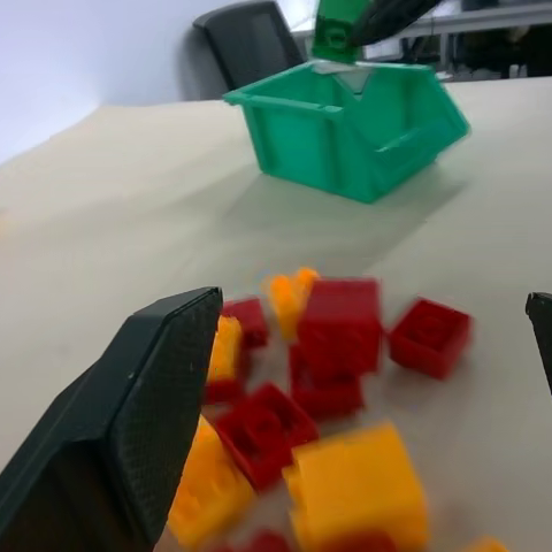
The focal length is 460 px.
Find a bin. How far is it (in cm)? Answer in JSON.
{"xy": [344, 138], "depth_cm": 36.1}
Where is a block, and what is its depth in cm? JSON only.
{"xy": [340, 23], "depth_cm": 29.2}
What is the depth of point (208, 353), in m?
0.094
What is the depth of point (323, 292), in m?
0.217
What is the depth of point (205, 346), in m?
0.092
